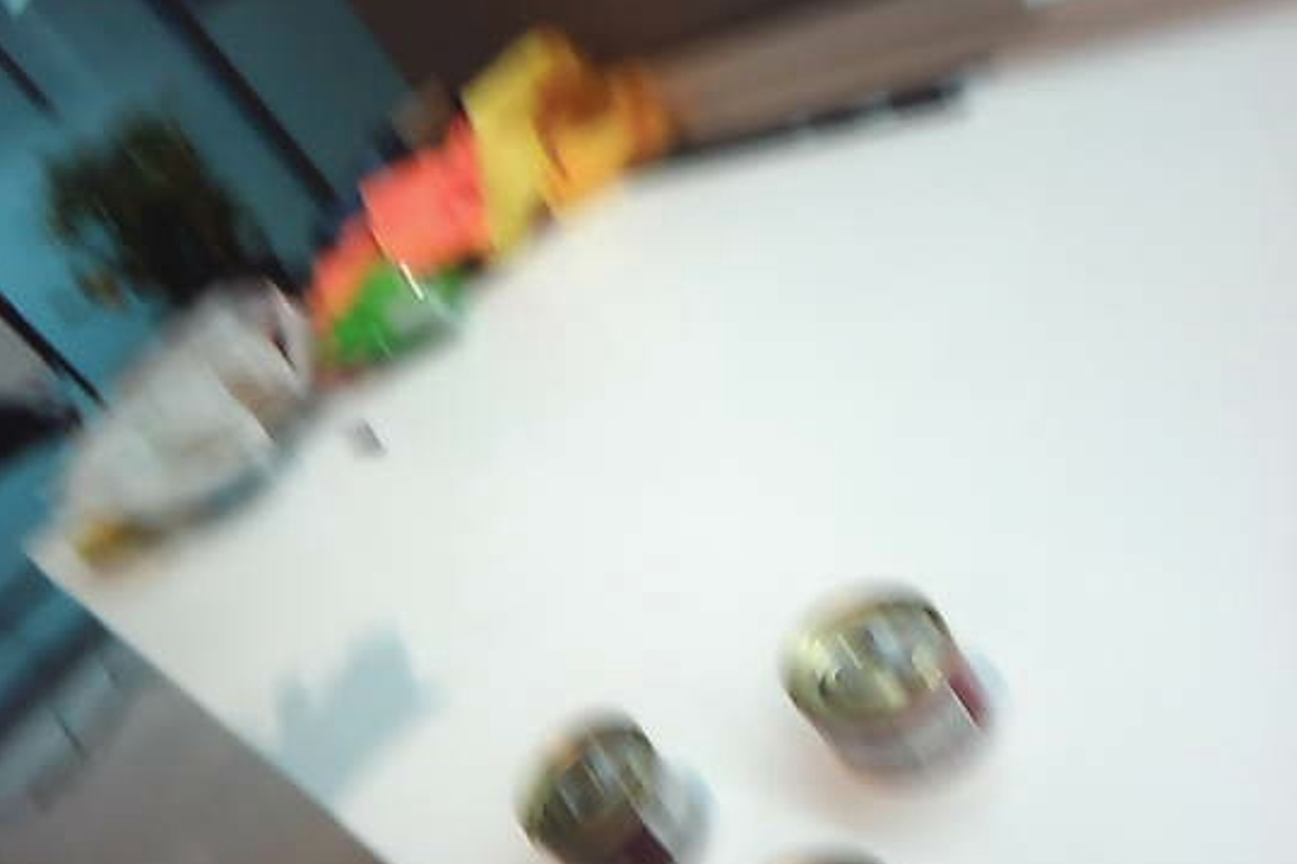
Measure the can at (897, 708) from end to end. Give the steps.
True span ≈ 5.7 cm
Edge pixels: (837, 606), (931, 767)
Span in the image = √((931 - 837)² + (767 - 606)²) = 186 px
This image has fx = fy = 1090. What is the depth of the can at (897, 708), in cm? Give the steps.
Depth = focal length × true span / span in the image = 1090 × 5.7 / 186 = 33.4 cm
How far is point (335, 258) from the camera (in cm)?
107.0
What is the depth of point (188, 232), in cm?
106.7
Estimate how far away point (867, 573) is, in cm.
42.8
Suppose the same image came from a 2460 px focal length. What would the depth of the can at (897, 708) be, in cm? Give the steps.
Depth = focal length × true span / span in the image = 2460 × 5.7 / 186 = 75.4 cm
